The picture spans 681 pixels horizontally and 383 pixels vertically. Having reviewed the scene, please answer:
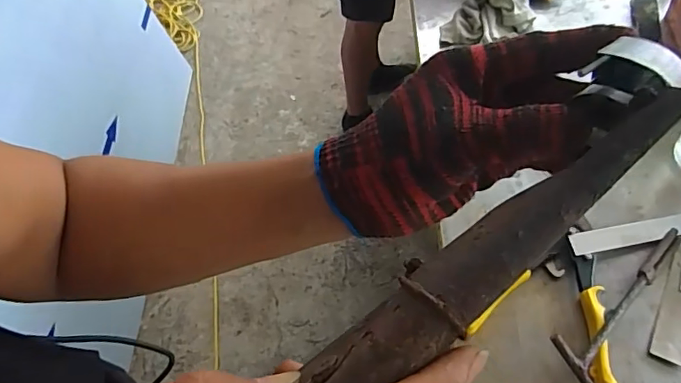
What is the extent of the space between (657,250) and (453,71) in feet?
1.39

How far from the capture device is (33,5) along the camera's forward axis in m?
1.38

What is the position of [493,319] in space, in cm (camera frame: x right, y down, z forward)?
(16.6, 14.0, 55.0)

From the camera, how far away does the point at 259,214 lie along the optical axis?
30.7 cm

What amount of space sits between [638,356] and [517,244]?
458 mm

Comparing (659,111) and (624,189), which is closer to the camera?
(659,111)

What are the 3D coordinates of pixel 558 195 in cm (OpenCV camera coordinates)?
(6.9, 0.1, 16.0)

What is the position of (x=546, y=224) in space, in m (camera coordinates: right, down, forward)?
(0.063, 0.010, 0.156)

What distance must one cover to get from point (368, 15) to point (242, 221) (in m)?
1.08

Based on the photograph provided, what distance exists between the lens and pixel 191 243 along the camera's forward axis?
0.33 m

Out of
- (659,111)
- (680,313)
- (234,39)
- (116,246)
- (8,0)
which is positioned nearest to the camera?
(659,111)

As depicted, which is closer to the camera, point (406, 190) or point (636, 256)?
point (406, 190)

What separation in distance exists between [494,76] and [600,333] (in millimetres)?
347

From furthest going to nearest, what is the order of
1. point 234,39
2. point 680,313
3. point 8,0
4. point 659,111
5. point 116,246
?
point 234,39 > point 8,0 > point 680,313 > point 116,246 > point 659,111

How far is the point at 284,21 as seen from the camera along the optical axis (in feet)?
6.82

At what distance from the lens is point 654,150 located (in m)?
0.65

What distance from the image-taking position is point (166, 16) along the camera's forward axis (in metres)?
2.12

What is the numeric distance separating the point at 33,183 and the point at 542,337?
47.1 centimetres

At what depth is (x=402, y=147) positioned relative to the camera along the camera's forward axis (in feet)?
0.86

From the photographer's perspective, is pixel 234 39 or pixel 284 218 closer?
pixel 284 218

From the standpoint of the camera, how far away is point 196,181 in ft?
1.08

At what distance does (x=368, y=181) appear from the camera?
270 mm

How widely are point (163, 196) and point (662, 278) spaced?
0.52 meters
